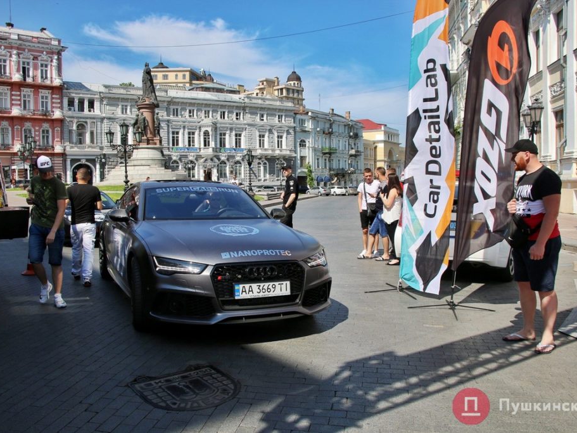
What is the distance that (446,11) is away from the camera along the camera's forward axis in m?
6.20

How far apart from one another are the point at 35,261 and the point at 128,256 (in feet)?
4.98

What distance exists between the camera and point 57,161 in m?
67.9

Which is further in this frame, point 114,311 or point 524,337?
point 114,311

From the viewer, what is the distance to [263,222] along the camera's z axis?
20.3ft

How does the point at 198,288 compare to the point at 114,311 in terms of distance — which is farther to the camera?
the point at 114,311

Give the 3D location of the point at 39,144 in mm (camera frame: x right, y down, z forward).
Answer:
(-32452, -9408, 67065)

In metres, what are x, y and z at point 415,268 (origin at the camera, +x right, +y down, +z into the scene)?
(1.63, 0.67, 6.64)

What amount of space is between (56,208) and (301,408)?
4495 mm

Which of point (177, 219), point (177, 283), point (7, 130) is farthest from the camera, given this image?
point (7, 130)

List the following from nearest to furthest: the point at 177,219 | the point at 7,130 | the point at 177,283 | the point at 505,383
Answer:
the point at 505,383 → the point at 177,283 → the point at 177,219 → the point at 7,130

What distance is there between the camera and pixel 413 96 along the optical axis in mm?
6366

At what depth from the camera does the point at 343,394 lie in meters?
3.83

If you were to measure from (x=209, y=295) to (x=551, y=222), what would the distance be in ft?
10.2

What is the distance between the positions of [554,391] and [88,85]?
79.4 meters

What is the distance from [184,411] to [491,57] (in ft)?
15.4

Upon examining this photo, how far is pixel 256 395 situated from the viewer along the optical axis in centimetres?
381

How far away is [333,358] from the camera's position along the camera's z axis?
4626 mm

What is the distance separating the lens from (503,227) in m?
5.79

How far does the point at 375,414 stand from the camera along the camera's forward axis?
11.5 ft

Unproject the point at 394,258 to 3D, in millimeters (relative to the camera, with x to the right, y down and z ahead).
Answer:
(2089, 839, 10176)

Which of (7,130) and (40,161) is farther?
(7,130)

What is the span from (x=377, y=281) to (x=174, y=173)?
29.7 meters
